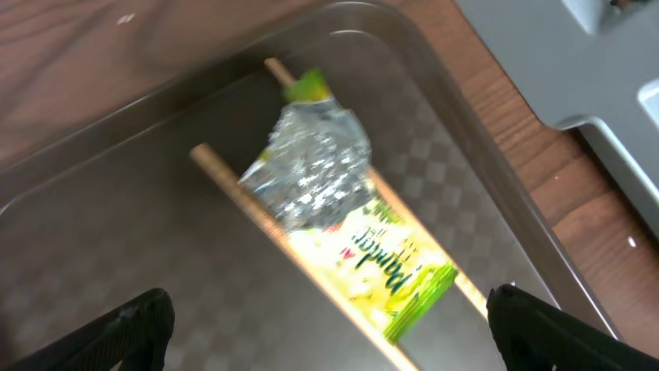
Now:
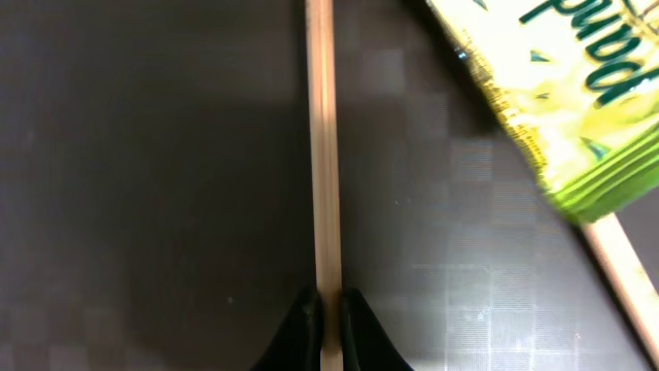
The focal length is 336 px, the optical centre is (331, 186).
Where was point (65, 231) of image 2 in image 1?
[250, 248]
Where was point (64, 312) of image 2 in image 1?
[235, 293]
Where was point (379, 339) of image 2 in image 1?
on the gripper
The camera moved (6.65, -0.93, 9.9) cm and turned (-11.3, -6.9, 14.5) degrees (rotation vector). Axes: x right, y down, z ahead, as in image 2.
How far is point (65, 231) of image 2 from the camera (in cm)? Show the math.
Match in image 1: (250, 248)
Lens distortion: small
Without the rotation = (250, 248) rotated by (11.3, 6.9, -14.5) degrees = (302, 194)
Parallax in x = 302 - 65 = 237 px
Pixels from centre = 302 - 331 = -29 px
Depth = (focal length * move right - pixels from centre * move ahead) / parallax = (336 * 6.65 - (-29) * 9.9) / 237 = (2234.4 - (-287.1)) / 237 = 2521.5 / 237 = 10.6 cm
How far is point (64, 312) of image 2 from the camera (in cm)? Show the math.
Match in image 1: (235, 293)
Lens distortion: small
Without the rotation = (235, 293) rotated by (11.3, 6.9, -14.5) degrees = (300, 237)
Parallax in x = 300 - 64 = 236 px
Pixels from centre = 300 - 331 = -31 px
Depth = (focal length * move right - pixels from centre * move ahead) / parallax = (336 * 6.65 - (-31) * 9.9) / 236 = (2234.4 - (-306.9)) / 236 = 2541.3 / 236 = 10.8 cm
